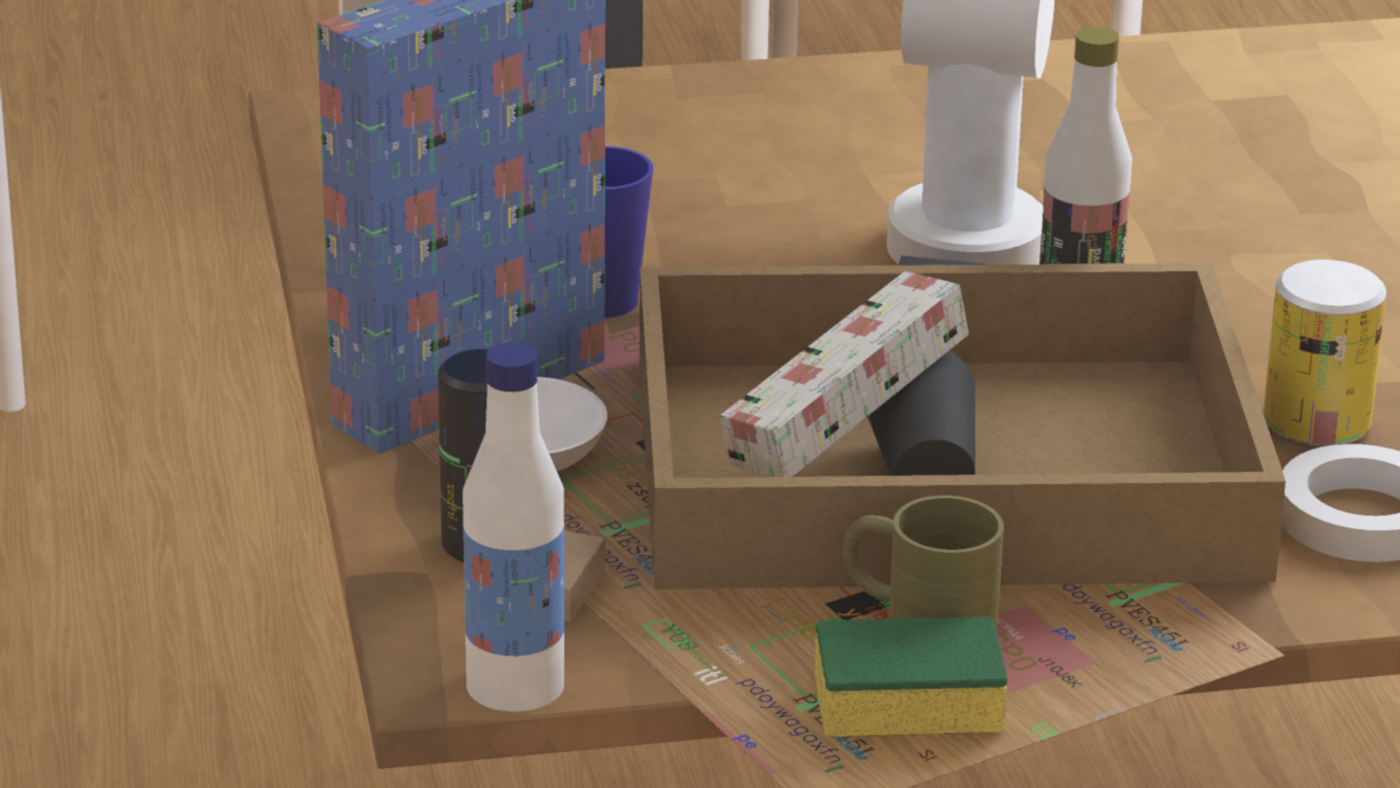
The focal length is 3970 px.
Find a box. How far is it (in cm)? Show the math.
Location: (844, 375)
Endpoints: (817, 339), (872, 410)
Apparent size = sqrt((872 - 817)^2 + (410 - 339)^2) = 90 px
Actual size ≈ 6.0 cm
Distance = focal length * actual size / apparent size = 3970 * 6.0 / 90 = 264.7 cm
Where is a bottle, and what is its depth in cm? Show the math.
Location: (513, 546)
Endpoints: (463, 526), (563, 526)
Apparent size = 563 - 463 = 100 px
Actual size ≈ 5.9 cm
Distance = focal length * actual size / apparent size = 3970 * 5.9 / 100 = 234.2 cm
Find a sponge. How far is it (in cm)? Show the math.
Location: (910, 676)
Endpoints: (815, 679), (1006, 674)
Apparent size = sqrt((1006 - 815)^2 + (679 - 674)^2) = 191 px
Actual size ≈ 11.5 cm
Distance = focal length * actual size / apparent size = 3970 * 11.5 / 191 = 239.0 cm
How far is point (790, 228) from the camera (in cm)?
297.8
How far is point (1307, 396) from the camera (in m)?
2.681
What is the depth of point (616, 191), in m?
2.791
